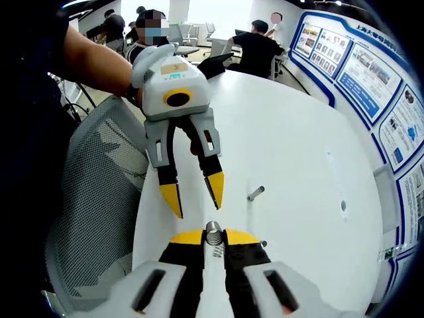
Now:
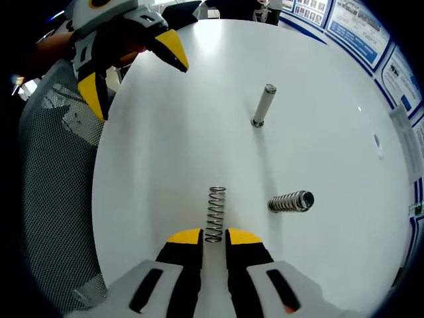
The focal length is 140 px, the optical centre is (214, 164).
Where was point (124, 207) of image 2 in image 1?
[167, 234]
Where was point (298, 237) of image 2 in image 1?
hidden
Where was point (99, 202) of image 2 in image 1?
[145, 227]
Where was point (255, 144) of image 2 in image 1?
[246, 212]
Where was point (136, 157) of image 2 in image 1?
hidden
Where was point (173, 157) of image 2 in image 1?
[201, 211]
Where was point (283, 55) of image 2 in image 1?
[285, 134]
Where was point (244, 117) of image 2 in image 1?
[243, 194]
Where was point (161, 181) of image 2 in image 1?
[194, 223]
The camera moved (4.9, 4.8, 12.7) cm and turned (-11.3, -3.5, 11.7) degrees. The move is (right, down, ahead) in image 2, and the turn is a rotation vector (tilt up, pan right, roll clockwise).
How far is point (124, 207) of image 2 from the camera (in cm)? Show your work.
Match in image 1: (167, 234)
Lens distortion: too large to triangulate
Depth by eye ≈ 12.6 cm
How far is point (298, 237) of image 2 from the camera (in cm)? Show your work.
Match in image 1: hidden, so can't triangulate
Depth by eye ≈ 11.4 cm
